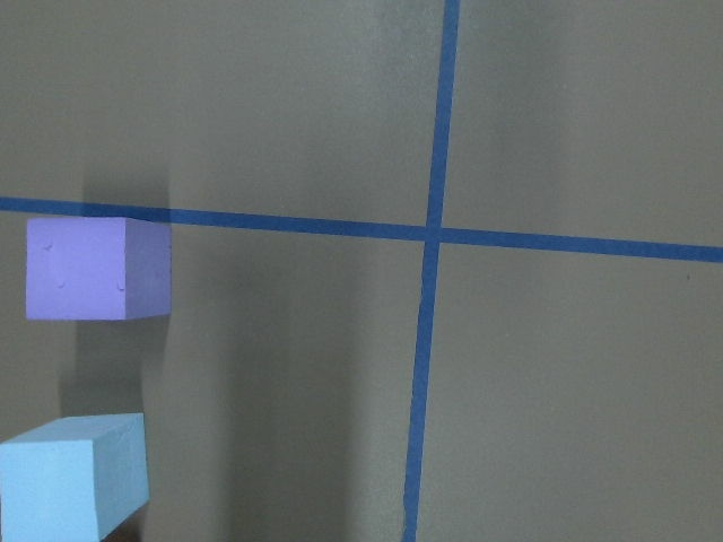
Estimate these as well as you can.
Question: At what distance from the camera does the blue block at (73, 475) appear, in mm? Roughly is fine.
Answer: Roughly 299 millimetres.

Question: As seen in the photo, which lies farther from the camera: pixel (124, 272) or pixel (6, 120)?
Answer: Pixel (6, 120).

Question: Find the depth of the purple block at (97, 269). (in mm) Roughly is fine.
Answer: Roughly 304 millimetres.

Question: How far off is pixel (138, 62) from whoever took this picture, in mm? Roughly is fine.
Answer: Roughly 364 millimetres.

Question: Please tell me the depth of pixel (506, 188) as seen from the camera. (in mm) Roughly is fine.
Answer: Roughly 349 millimetres.

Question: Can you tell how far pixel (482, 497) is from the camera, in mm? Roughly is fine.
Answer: Roughly 348 millimetres.

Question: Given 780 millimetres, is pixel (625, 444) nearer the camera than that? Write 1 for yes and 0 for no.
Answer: 1

